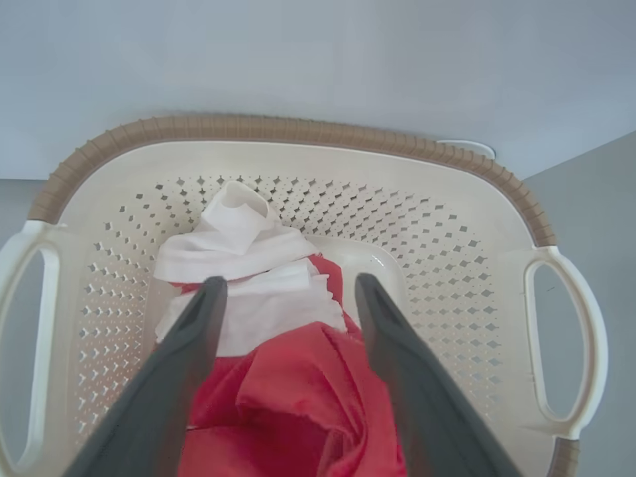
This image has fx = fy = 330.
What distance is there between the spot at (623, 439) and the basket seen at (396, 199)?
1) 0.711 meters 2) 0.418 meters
2

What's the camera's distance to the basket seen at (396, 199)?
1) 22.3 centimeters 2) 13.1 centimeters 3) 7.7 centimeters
1

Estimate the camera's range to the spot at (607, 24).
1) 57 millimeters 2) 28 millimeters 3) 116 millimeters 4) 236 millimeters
3

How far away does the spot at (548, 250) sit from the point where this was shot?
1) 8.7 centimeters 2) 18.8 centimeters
2

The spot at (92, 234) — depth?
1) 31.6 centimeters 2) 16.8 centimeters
2

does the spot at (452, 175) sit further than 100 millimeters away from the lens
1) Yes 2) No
1

